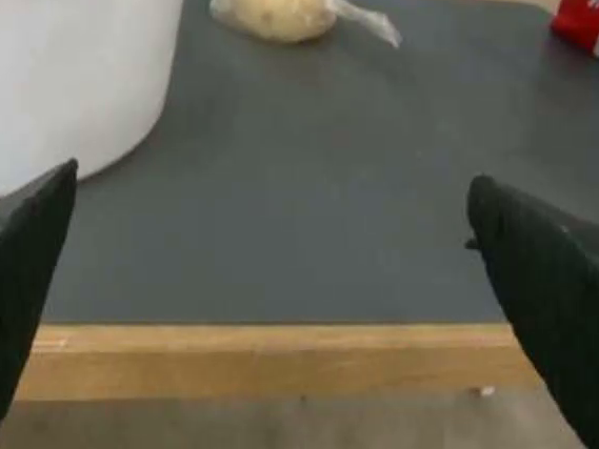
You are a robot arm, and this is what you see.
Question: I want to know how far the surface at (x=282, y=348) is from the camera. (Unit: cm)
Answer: 21.8 cm

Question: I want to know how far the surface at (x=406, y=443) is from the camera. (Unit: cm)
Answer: 114.2 cm

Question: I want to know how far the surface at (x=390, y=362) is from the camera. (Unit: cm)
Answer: 23.6 cm

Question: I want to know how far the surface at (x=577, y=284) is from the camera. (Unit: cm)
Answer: 10.1 cm

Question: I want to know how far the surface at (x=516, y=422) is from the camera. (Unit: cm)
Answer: 124.8 cm

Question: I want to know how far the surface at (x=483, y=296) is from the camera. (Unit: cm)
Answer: 25.7 cm

